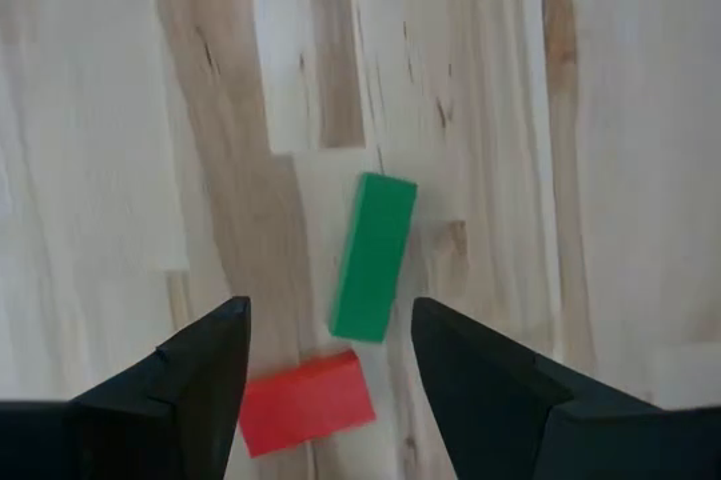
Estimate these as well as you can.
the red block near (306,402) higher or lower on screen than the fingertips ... Lower
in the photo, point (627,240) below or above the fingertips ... Above
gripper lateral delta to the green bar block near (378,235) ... Right: 1 inch
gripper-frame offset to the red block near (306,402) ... Left: 0 inches / down: 3 inches / forward: 3 inches
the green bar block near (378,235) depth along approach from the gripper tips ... 3 inches
